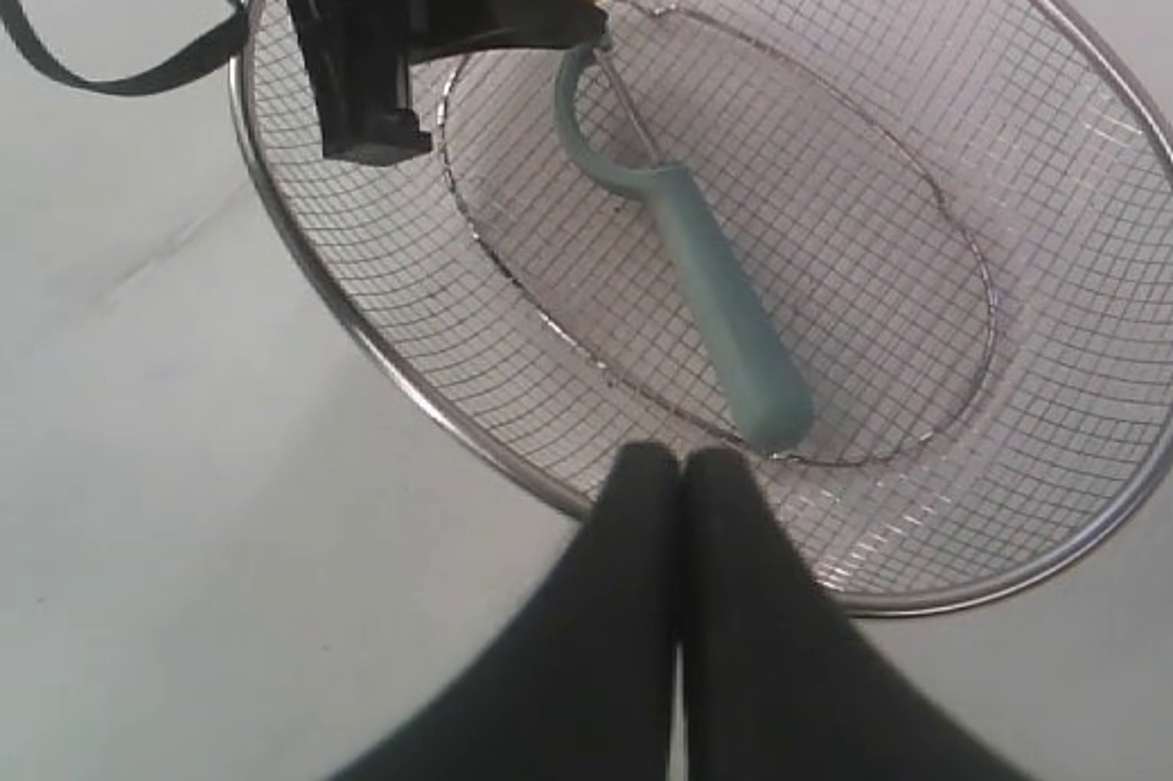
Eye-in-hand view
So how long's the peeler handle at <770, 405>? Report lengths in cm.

Looks like 10.3 cm.

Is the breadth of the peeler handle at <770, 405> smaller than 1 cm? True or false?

False.

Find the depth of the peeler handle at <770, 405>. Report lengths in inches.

Its depth is about 13.7 in.

